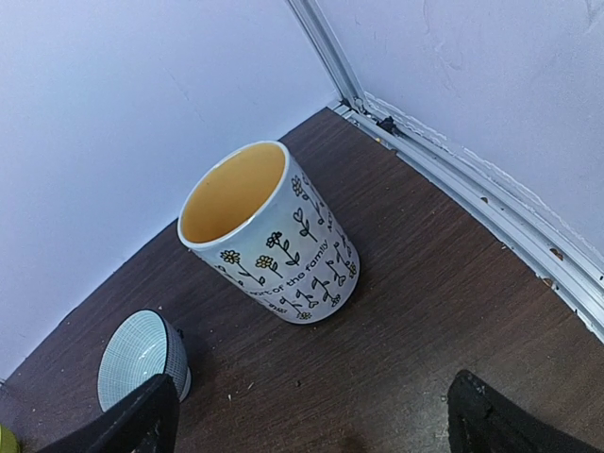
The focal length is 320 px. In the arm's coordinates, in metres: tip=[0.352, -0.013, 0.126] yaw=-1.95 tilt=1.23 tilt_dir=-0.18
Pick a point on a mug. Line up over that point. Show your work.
Mug: at (255, 219)
Where the gripper would land: (402, 426)
Error right in the image ≈ -0.031 m
Error up in the image ≈ 0.091 m
Image right, in the arm's axes = (cos(yaw), sin(yaw)) = (cos(-1.95), sin(-1.95)) = (-0.370, -0.929)
Image up, in the arm's axes = (-sin(yaw), cos(yaw)) = (0.929, -0.370)
Move = error right * image right + error up * image up = -0.031 * (-0.370, -0.929) + 0.091 * (0.929, -0.370) = (0.096, -0.005) m
New position = tip + move = (0.352, -0.013) + (0.096, -0.005) = (0.448, -0.018) m
Distance to move = sqrt(0.096^2 + (-0.005)^2) = 0.096 m
Lined up before the move (within 0.02 m)? 0.096 >= 0.02, so no
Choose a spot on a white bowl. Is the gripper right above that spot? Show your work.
White bowl: at (145, 348)
Where the gripper would land: (402, 426)
Error right in the image ≈ -0.237 m
Error up in the image ≈ 0.080 m
Image right, in the arm's axes = (cos(yaw), sin(yaw)) = (cos(-1.95), sin(-1.95)) = (-0.370, -0.929)
Image up, in the arm's axes = (-sin(yaw), cos(yaw)) = (0.929, -0.370)
Move = error right * image right + error up * image up = -0.237 * (-0.370, -0.929) + 0.080 * (0.929, -0.370) = (0.162, 0.191) m
New position = tip + move = (0.352, -0.013) + (0.162, 0.191) = (0.514, 0.178) m
Distance to move = sqrt(0.162^2 + 0.191^2) = 0.250 m
Lined up (within 0.02 m)? 0.250 >= 0.02, so no
